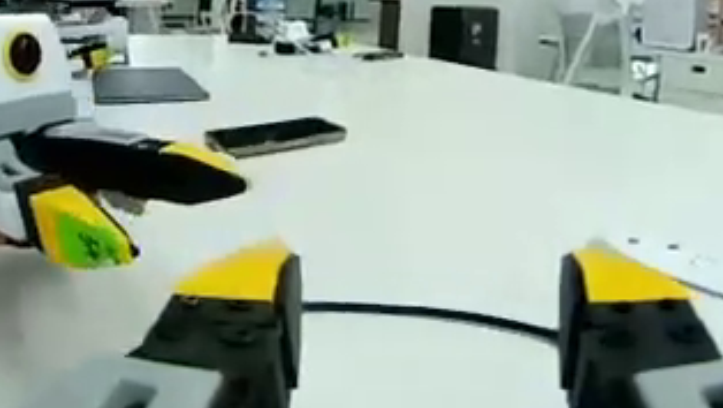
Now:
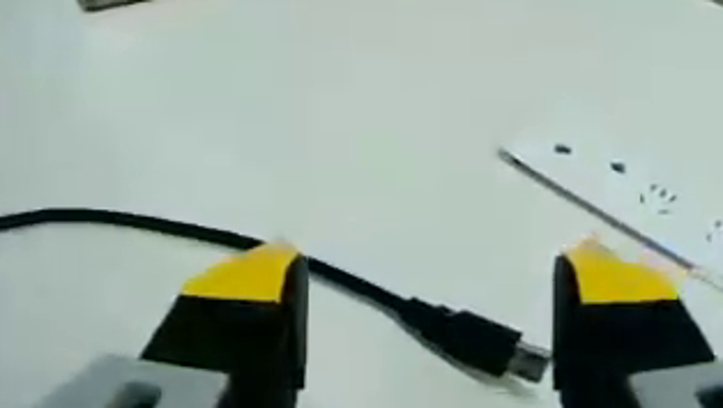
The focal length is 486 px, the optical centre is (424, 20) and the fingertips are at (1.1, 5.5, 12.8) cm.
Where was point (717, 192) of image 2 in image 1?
out of view
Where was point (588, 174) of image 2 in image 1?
[649, 253]
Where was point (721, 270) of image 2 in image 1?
out of view
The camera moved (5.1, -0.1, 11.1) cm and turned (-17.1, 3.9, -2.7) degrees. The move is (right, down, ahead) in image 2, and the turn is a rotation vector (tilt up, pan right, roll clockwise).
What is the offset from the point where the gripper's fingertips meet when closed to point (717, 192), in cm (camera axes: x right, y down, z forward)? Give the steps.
In image 1: out of view, so can't triangulate
Depth by eye ≈ 22.9 cm
Right of the camera ≈ 16.8 cm
Down from the camera ≈ 9.9 cm
From the fingertips = (right, down, depth) - fingertips = (16.8, 9.9, 22.9) - (1.1, 5.5, 12.8) = (15.7, 4.4, 10.1) cm
Between the fingers? no
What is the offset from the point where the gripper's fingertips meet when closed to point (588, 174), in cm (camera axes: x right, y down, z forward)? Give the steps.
In image 1: (649, 253)
Lens distortion: too large to triangulate
Depth by eye ≈ 23.8 cm
Right of the camera ≈ 8.7 cm
Down from the camera ≈ 8.1 cm
From the fingertips = (right, down, depth) - fingertips = (8.7, 8.1, 23.8) - (1.1, 5.5, 12.8) = (7.6, 2.6, 11.0) cm
Between the fingers? no
